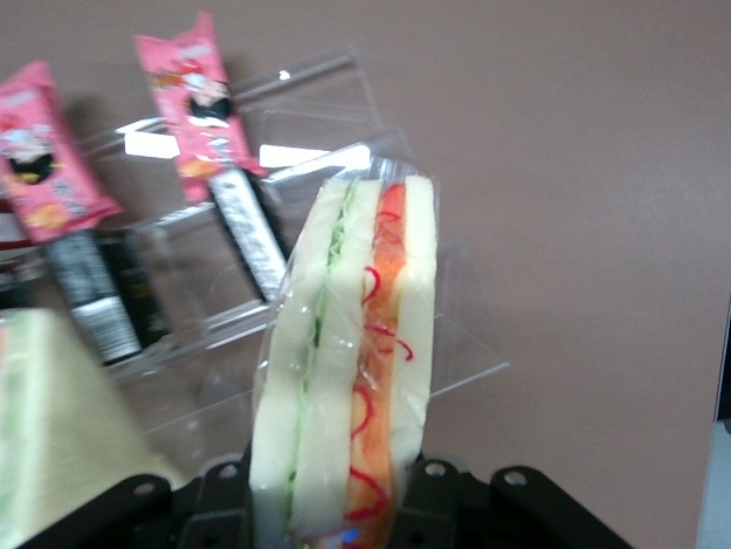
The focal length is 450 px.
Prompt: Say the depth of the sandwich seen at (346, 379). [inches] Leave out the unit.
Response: 4.5

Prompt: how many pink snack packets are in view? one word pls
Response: Two

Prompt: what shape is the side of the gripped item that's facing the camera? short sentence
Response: It's a long, narrow, roughly rectangular face.

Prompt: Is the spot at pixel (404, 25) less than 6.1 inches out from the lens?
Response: No

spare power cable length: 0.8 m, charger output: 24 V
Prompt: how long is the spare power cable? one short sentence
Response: The spare power cable is 0.8 m long.

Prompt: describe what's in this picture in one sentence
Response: A black gripper holds a wrapped white-bread sandwich with orange and green fillings, with pink packets, black packages and clear plastic trays behind it on a brownish surface.

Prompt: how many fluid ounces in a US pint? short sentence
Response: A US pint is 16 US fluid ounces.

